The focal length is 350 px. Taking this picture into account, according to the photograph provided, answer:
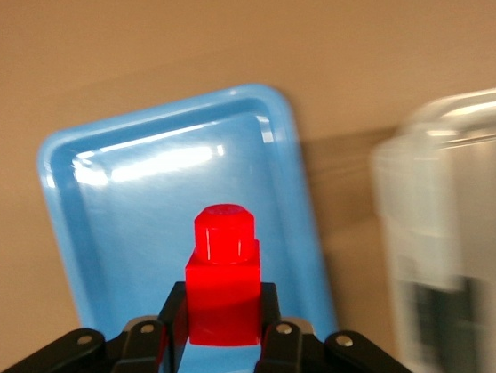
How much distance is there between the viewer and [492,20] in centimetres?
33.1

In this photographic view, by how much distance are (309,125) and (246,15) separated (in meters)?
0.127

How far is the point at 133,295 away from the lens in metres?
0.391

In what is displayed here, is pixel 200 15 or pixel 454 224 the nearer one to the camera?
pixel 454 224

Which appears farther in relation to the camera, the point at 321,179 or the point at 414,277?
the point at 321,179

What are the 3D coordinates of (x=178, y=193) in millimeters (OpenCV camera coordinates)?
(-75, 8, 372)

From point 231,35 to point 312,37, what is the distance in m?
0.082

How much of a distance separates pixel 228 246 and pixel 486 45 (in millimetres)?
349

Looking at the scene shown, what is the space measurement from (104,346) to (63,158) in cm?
30.5

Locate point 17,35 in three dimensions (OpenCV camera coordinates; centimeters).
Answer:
(-24.7, -16.2, 36.4)

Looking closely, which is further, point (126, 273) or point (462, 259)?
point (126, 273)

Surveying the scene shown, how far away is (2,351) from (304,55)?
19.31 inches

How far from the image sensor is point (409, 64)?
0.341 metres

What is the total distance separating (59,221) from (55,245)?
0.049 metres

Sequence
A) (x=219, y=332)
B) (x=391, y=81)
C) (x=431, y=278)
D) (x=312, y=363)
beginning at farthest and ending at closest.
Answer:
(x=391, y=81), (x=431, y=278), (x=219, y=332), (x=312, y=363)

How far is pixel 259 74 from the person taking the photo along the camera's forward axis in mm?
352

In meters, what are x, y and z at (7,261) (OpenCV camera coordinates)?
(-0.282, 0.087, 0.398)

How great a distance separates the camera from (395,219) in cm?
32.6

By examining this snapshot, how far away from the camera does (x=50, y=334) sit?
1.332 ft

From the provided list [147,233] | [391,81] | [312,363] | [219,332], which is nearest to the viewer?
[312,363]

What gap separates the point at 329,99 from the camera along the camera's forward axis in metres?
0.350

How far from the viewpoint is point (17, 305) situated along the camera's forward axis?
0.404 metres

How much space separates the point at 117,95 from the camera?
1.196 feet
